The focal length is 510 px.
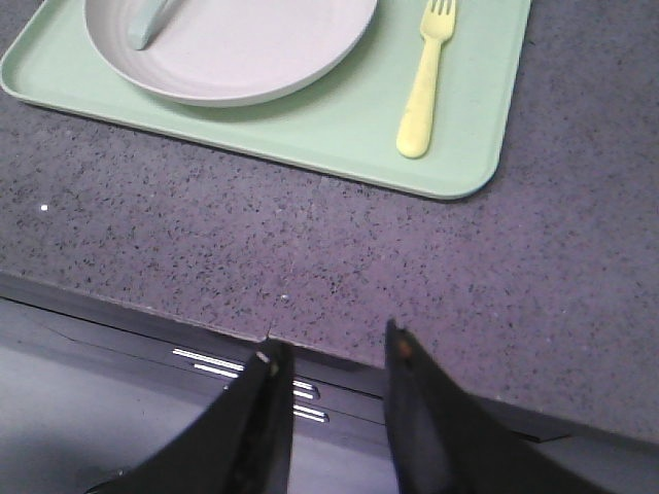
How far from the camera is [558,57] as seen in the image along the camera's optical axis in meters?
0.38

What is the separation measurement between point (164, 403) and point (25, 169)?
93.3 centimetres

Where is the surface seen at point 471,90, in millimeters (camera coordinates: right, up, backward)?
(106, 106, -372)

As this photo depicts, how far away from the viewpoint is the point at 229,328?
1.010ft

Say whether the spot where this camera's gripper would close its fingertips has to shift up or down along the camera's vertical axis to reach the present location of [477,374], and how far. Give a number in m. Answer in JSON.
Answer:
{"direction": "down", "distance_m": 0.047}

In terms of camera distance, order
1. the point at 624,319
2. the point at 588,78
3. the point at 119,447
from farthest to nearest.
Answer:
the point at 119,447 → the point at 588,78 → the point at 624,319

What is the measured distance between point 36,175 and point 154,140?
3.34 inches

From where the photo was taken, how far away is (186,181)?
1.161 ft

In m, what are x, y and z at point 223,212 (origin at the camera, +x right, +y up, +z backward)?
(-0.069, 0.015, -0.342)

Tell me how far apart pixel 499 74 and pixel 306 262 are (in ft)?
0.67

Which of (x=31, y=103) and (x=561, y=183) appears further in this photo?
(x=31, y=103)

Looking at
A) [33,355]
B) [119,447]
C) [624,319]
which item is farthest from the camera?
[33,355]

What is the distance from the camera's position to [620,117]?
0.36 meters

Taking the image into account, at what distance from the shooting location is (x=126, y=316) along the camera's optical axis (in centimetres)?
33.7

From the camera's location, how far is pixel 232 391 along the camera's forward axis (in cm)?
8.8

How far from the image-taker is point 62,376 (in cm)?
121.5

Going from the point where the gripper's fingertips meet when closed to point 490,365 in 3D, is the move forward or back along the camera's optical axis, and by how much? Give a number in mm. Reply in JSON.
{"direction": "forward", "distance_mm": 173}

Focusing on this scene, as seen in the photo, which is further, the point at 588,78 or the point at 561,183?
the point at 588,78

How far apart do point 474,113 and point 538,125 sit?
0.145 ft

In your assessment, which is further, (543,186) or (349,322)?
(543,186)

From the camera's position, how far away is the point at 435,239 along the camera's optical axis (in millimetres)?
325

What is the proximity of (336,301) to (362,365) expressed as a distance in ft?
0.14

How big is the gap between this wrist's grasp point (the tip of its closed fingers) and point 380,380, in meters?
0.22

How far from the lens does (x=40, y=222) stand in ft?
1.13

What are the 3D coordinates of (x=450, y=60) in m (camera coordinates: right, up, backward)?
(0.094, 0.132, -0.385)

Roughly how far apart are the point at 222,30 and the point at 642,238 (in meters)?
0.33

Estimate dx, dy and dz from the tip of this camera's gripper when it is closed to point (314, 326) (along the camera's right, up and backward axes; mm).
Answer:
(-10, -23, -188)
